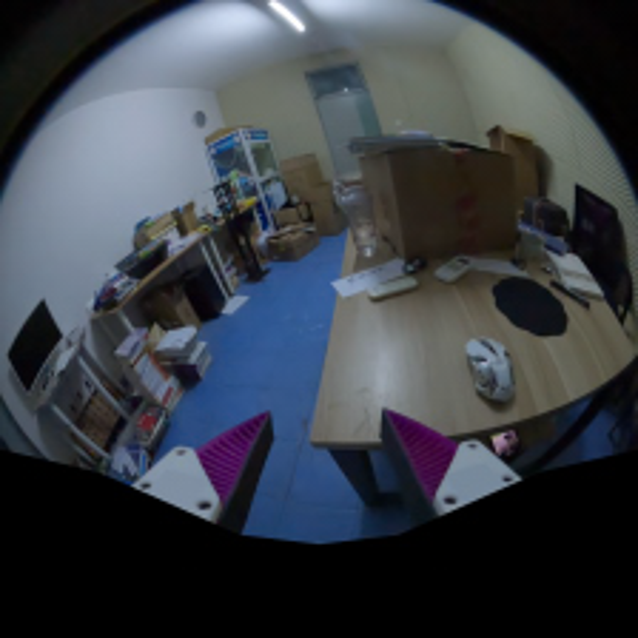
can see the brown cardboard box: yes
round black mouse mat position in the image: <531, 303>
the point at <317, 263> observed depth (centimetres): 259.3
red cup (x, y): no red cup visible
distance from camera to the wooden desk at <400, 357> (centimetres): 40.3
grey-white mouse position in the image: <491, 368>
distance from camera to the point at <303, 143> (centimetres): 311.7
